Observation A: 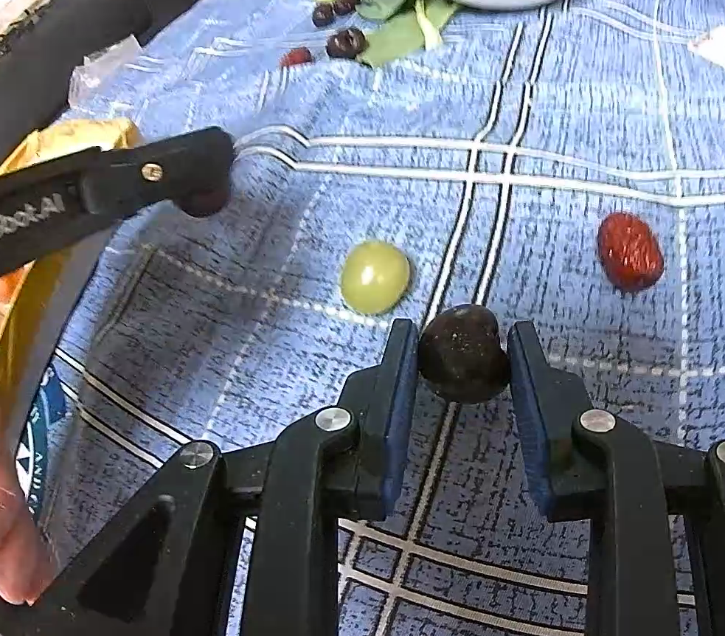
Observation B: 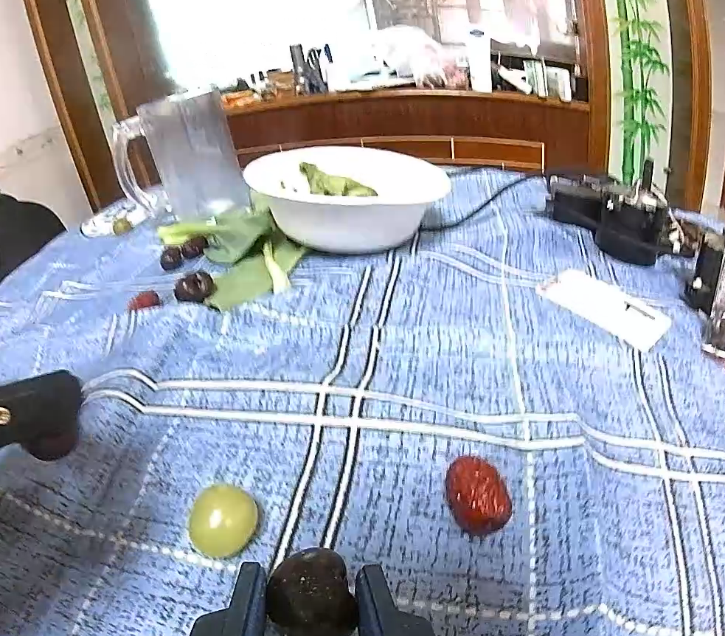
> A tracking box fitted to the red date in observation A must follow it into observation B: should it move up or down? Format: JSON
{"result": "down"}
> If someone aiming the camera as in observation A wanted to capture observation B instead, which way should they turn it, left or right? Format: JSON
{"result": "right"}
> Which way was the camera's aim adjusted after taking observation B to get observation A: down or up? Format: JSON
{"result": "down"}
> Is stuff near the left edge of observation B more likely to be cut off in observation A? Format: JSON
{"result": "no"}
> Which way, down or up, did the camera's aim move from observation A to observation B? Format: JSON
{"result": "up"}
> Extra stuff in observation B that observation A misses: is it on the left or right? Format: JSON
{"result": "right"}
